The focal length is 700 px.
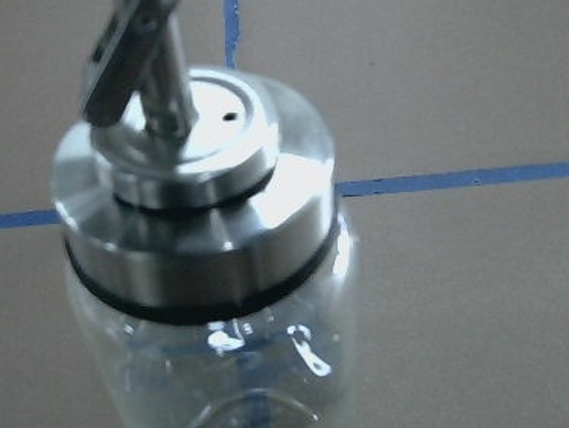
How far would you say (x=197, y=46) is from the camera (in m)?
0.443

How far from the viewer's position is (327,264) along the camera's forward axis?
0.132m

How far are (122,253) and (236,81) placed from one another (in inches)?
1.49

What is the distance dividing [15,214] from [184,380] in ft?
0.816

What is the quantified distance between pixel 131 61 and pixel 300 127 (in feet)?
0.116

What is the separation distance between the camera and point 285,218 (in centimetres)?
11.7

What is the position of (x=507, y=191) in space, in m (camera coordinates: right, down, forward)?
(0.106, -0.011, 0.348)

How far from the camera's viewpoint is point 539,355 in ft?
0.935

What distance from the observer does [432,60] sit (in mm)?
422

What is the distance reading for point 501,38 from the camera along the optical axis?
435 millimetres

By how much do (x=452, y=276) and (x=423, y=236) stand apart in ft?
0.082

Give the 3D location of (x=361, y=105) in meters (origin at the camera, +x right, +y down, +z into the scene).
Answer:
(0.042, -0.059, 0.396)

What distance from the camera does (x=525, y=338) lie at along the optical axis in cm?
29.0

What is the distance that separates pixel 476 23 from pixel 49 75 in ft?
0.865

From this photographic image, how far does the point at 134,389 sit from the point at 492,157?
0.270m

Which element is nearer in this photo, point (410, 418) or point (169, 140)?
point (169, 140)

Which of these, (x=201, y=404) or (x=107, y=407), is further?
(x=107, y=407)

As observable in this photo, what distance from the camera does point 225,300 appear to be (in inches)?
4.67

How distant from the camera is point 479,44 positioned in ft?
1.414

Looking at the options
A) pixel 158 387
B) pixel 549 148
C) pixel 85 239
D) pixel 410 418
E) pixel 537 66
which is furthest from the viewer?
pixel 537 66

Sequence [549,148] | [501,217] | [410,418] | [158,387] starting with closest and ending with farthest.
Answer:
[158,387]
[410,418]
[501,217]
[549,148]

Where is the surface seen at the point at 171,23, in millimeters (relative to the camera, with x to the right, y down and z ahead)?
(-17, -28, 106)

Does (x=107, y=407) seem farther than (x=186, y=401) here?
Yes
